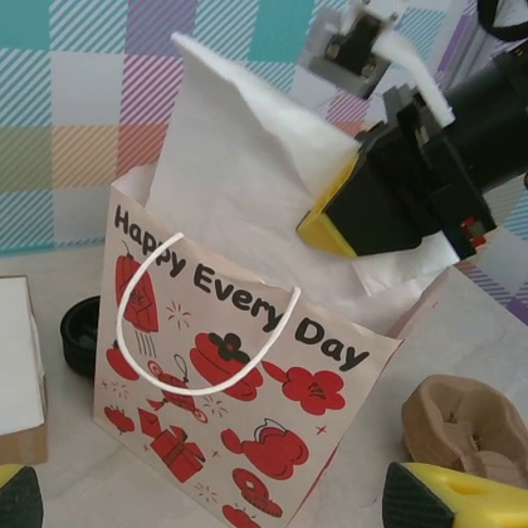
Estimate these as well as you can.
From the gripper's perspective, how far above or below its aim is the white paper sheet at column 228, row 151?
Up by 2.6 cm.
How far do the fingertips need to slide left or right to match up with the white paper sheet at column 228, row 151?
Right by 1.2 cm.
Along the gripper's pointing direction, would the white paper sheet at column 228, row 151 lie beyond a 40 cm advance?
No.
